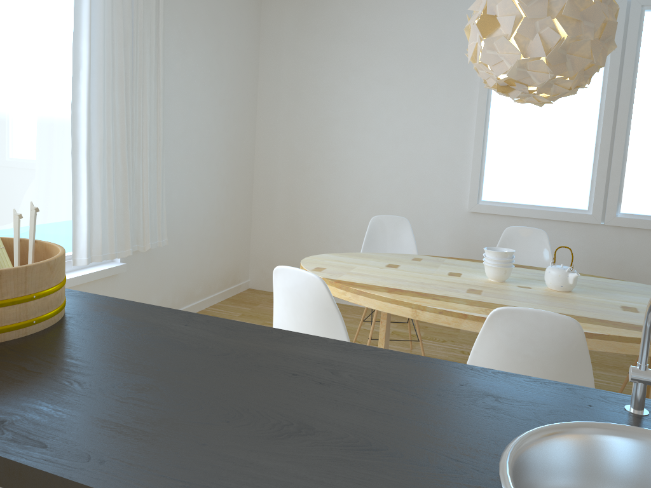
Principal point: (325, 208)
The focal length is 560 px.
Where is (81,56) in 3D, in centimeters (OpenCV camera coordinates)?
(-129, -80, 297)

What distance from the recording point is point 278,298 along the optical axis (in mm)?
2153

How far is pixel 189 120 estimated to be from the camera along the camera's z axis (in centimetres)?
400

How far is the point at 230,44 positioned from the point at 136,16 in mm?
1206

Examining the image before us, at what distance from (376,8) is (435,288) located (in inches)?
108

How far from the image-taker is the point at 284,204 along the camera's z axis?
492 cm

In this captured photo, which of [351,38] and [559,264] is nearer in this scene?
[559,264]

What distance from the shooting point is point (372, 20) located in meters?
4.51

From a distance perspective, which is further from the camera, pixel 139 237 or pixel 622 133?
pixel 622 133

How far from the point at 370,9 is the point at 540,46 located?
2.50 meters

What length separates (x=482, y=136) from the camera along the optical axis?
4.24m

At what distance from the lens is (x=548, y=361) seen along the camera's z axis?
1700 mm

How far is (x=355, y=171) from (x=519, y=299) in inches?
94.1

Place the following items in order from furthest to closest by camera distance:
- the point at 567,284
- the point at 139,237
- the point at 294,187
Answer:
1. the point at 294,187
2. the point at 139,237
3. the point at 567,284

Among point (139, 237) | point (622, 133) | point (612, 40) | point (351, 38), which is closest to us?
point (612, 40)

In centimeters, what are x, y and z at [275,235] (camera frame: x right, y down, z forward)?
(-44, 24, 498)

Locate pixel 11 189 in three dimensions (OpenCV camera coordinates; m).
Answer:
(-1.57, -0.10, 2.81)

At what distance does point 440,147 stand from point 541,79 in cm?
207

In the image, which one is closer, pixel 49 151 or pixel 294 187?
pixel 49 151

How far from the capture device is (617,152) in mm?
3930

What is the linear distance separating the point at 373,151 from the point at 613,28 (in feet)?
8.01

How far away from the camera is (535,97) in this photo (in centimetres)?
249

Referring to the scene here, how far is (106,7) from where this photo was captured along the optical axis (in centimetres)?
306
